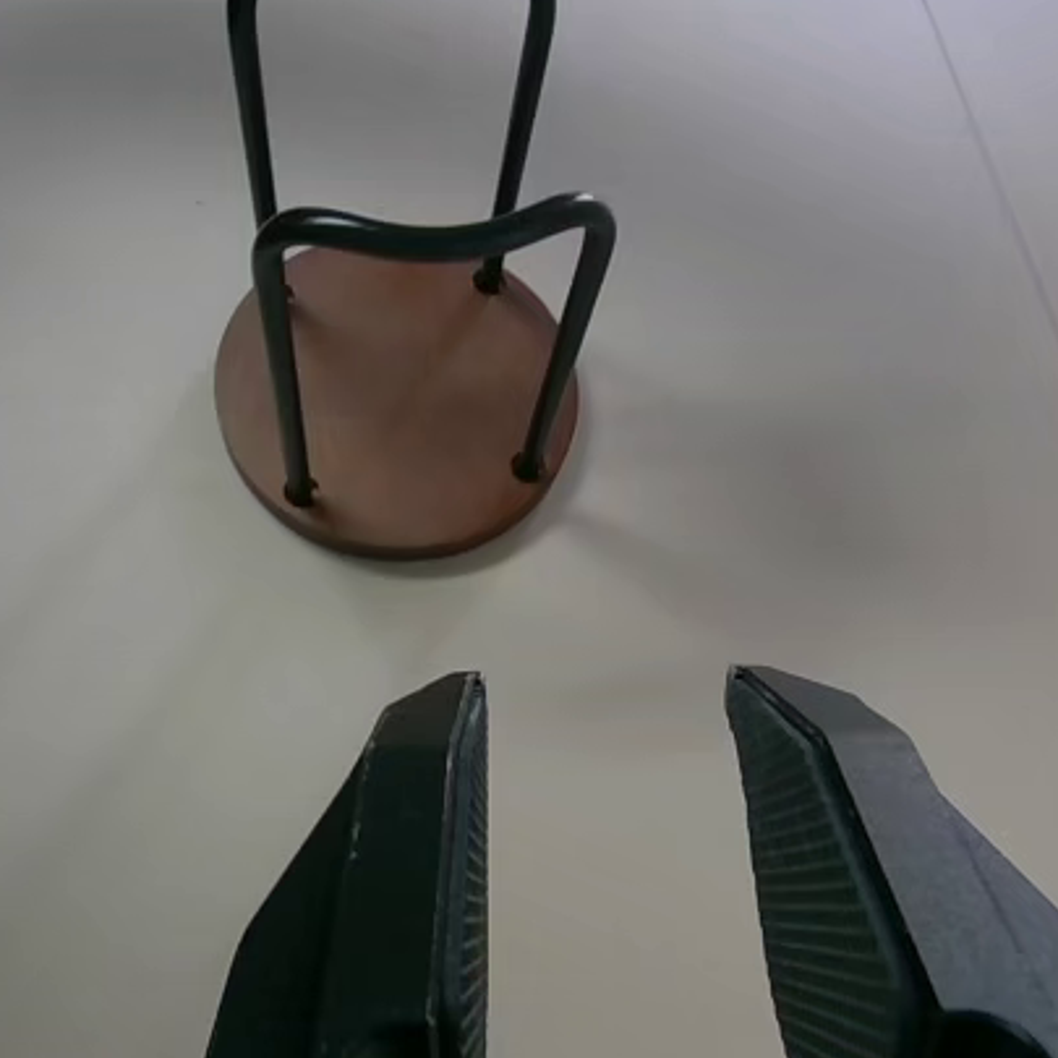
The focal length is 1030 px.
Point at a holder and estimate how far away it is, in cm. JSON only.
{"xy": [385, 356], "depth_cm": 30.4}
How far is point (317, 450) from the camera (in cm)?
29.0
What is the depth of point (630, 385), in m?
0.32
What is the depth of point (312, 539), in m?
0.29
